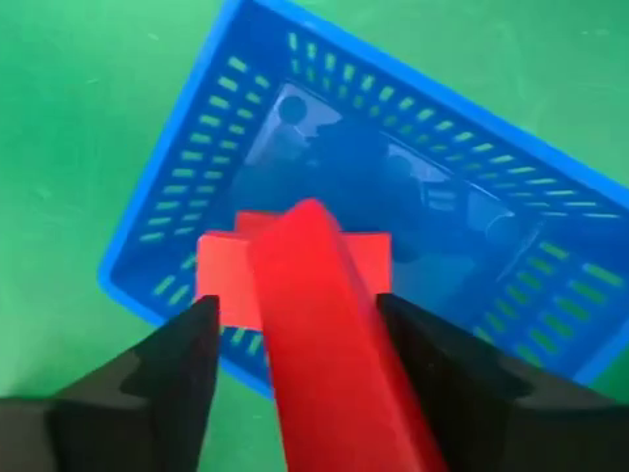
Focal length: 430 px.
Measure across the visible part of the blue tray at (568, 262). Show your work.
Real size ≈ 14.5 cm
Opposite edges: (162, 133), (618, 352)
Size in the image = √((618 - 162)² + (352 - 133)²) = 506 px
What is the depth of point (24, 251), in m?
0.22
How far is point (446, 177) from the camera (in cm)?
16.8
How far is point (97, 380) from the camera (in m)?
0.06
